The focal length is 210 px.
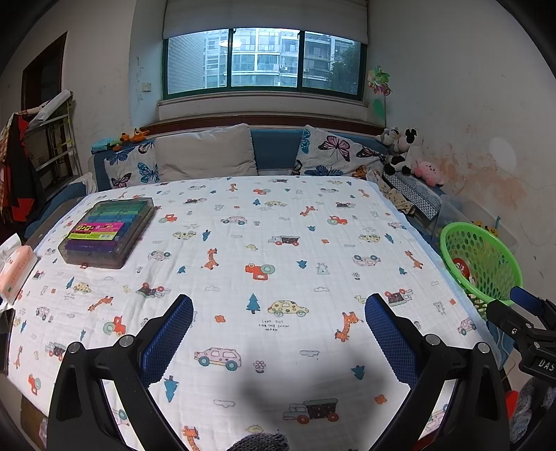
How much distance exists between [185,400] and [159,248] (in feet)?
0.914

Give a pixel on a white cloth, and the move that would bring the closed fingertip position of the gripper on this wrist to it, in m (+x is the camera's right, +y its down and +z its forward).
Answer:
[278, 243], offset (0.003, -0.023, 0.252)

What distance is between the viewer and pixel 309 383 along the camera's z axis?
18.8 cm

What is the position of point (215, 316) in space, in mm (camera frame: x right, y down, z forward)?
(-80, 103, 255)

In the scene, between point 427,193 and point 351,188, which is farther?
point 427,193

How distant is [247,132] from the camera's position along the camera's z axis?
45.75 inches

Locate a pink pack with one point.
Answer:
(16, 270)

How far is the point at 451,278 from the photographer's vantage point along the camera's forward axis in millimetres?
304

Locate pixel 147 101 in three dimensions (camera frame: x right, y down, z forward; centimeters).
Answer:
(-110.7, -115.3, 131.1)

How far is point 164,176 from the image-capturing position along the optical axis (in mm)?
1100

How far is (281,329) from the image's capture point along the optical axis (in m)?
0.246

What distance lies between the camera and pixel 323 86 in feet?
5.707

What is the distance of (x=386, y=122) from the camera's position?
1.481m

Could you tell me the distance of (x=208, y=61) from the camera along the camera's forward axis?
58.62 inches

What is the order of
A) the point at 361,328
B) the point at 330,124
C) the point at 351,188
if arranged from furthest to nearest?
the point at 330,124
the point at 351,188
the point at 361,328

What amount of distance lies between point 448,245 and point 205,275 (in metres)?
0.562

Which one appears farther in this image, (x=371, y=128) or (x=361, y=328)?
(x=371, y=128)

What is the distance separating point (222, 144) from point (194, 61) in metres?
1.352

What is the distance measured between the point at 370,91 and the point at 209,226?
2088mm

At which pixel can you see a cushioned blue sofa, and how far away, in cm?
[274, 152], 127.5 cm
